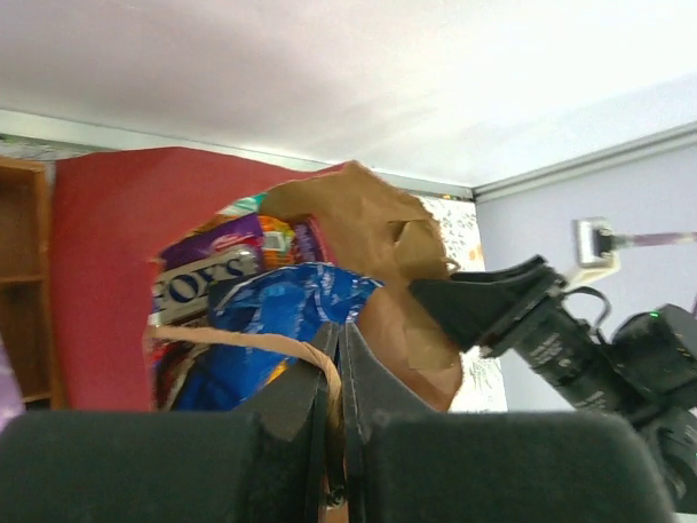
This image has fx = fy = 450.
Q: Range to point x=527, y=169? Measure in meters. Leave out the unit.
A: 0.868
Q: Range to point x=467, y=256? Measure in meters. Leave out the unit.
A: 0.869
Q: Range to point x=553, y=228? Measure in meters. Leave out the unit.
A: 0.877
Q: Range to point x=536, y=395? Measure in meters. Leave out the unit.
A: 0.894
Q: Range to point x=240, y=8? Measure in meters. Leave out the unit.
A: 0.287
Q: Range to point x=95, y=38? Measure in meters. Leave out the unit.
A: 0.297
